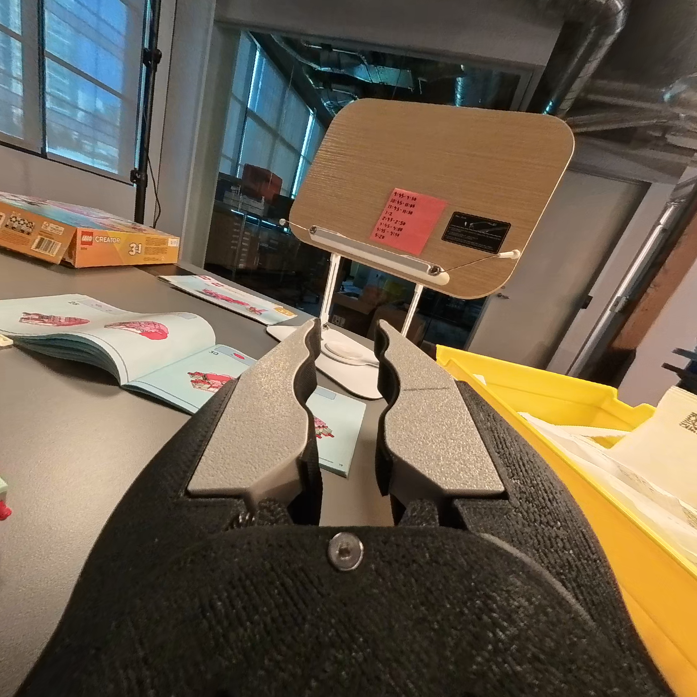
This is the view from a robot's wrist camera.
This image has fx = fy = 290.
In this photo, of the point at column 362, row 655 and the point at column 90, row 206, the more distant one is the point at column 90, row 206.
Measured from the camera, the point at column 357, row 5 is 2.34 metres away.
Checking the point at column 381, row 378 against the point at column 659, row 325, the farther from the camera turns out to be the point at column 659, row 325.
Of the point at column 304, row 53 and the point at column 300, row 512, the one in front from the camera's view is the point at column 300, row 512.
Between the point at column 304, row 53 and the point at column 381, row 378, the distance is 4.52 metres.
